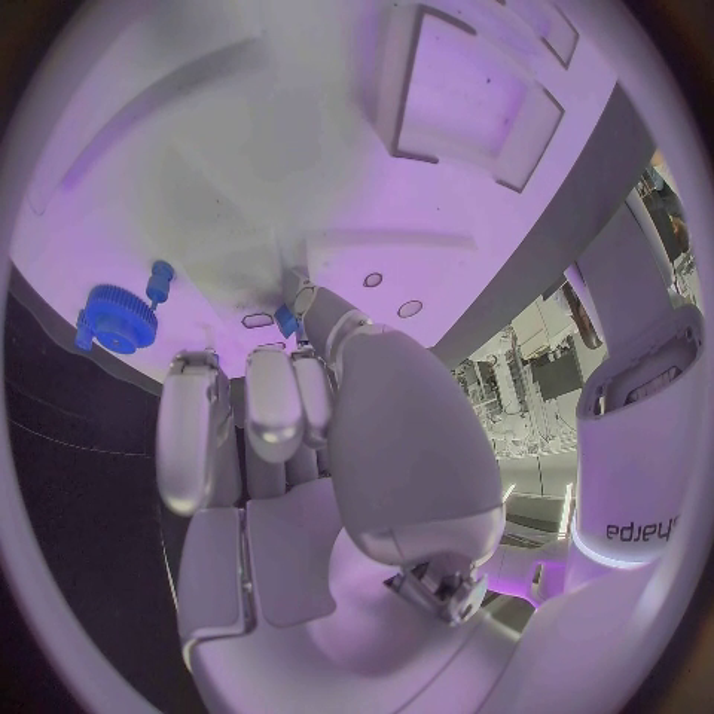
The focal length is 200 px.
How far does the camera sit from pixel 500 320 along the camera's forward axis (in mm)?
252

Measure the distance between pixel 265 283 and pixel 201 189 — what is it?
0.06 meters

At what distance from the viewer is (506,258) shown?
0.442 feet

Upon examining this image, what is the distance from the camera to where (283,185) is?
7.4 cm

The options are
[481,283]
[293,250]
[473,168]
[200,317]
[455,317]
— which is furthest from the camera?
[455,317]

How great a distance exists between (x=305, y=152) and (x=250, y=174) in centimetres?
2.5

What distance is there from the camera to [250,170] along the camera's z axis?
6.4 cm

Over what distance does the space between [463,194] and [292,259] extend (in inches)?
4.07

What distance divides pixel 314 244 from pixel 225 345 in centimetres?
12.7

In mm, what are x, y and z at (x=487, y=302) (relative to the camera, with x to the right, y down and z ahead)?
(158, -50, 197)

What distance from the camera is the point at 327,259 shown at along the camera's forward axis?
0.352ft

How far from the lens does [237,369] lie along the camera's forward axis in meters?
0.21

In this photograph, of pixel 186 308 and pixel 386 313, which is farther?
pixel 386 313

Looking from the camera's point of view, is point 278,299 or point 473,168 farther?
point 278,299

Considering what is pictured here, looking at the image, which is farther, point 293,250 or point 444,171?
point 293,250

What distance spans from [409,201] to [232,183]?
87mm

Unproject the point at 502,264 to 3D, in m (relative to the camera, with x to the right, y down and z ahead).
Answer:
(0.135, -0.066, 0.141)

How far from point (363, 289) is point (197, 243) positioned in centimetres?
10.6

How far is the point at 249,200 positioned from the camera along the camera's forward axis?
0.07 m

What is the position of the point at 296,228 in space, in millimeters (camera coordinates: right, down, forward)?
(-28, -54, 94)

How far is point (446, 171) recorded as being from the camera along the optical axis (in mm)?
77

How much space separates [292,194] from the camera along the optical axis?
0.08 metres

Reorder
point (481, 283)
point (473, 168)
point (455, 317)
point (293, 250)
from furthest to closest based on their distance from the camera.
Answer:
point (455, 317) > point (481, 283) > point (293, 250) > point (473, 168)
